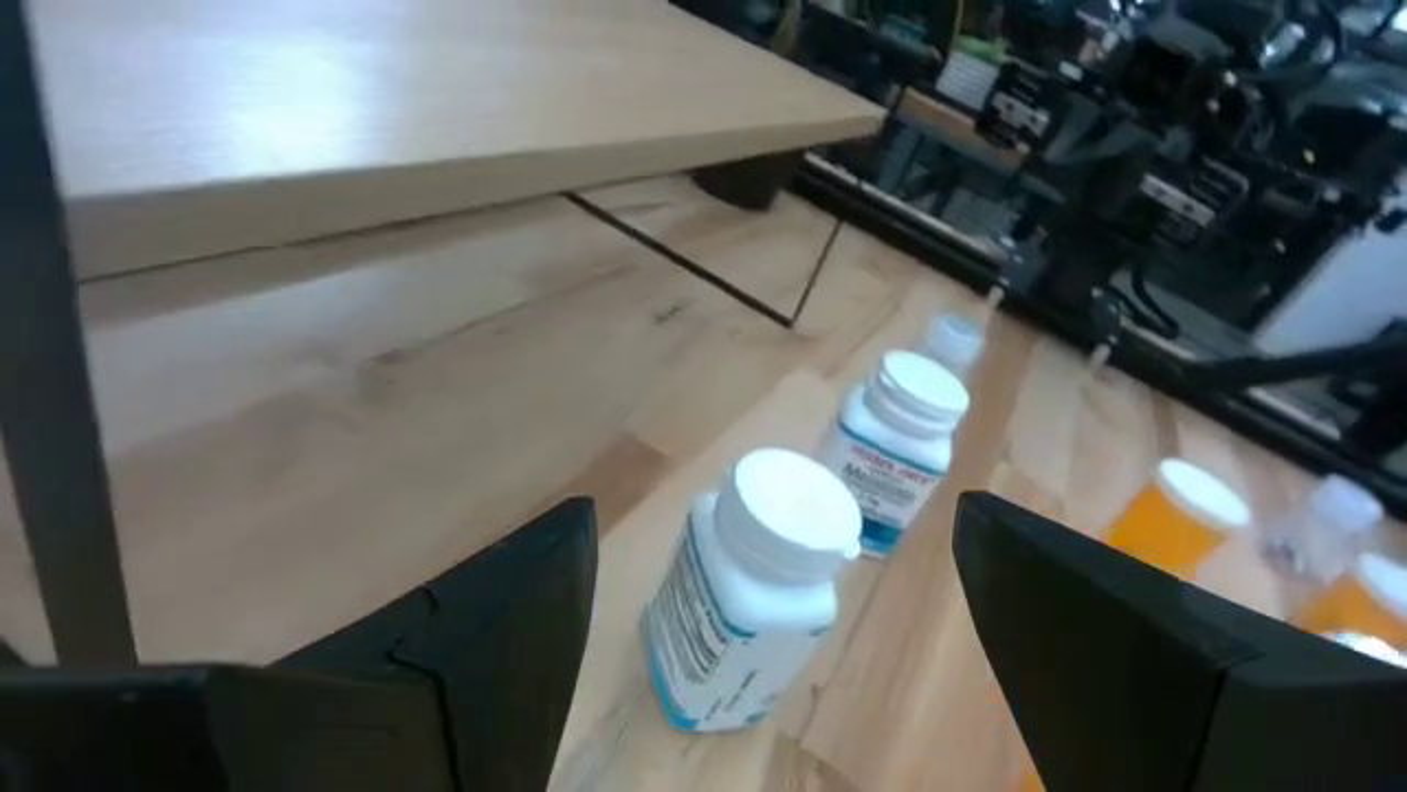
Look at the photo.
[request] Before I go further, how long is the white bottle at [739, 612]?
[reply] Around 0.092 metres
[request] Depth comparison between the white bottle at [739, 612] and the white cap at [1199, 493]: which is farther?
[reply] The white cap
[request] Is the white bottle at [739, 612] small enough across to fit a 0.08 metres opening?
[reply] Yep
